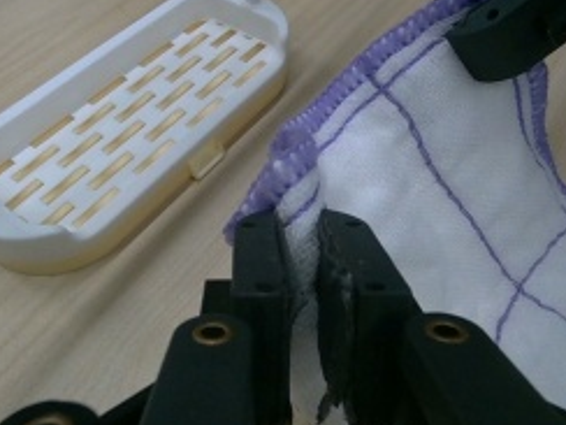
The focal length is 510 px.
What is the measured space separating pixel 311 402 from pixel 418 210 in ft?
0.218

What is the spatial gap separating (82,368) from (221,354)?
0.120 metres

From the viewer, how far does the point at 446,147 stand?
0.457ft

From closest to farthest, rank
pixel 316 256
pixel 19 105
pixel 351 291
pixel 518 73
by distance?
pixel 351 291
pixel 316 256
pixel 518 73
pixel 19 105

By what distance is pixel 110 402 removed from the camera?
0.518 ft

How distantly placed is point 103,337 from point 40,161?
0.078 m

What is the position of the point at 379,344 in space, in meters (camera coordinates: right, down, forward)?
(0.014, 0.019, 0.072)

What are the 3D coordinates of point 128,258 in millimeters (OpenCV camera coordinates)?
(-59, 18, 188)

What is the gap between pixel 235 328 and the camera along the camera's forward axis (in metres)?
0.069

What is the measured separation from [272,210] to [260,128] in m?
0.135

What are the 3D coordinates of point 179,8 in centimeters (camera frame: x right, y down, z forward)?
(-5.0, -10.0, 24.3)

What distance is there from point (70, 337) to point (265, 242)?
0.114 meters

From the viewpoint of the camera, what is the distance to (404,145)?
13.2 cm

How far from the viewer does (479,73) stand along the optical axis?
12.9cm

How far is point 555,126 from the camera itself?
0.793ft

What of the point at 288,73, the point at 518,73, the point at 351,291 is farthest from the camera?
the point at 288,73

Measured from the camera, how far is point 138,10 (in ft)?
0.914

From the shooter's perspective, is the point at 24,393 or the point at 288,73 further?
the point at 288,73

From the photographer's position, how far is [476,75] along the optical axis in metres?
0.130

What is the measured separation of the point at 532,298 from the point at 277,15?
163 millimetres

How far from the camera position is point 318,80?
0.251 meters

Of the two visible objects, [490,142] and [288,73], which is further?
[288,73]

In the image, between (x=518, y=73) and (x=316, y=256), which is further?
(x=518, y=73)
